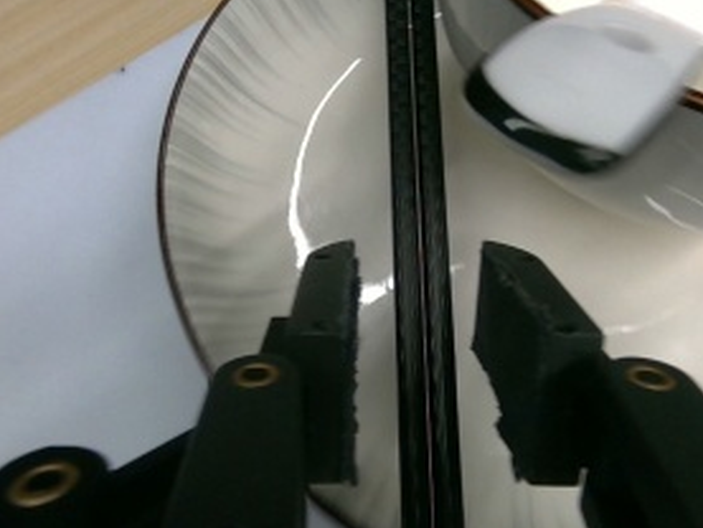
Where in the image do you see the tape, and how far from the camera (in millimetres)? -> This photo doesn't show any tape.
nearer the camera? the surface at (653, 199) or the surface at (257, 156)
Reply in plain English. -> The surface at (653, 199) and the surface at (257, 156) differ in depth, and the closer of them is the surface at (653, 199).
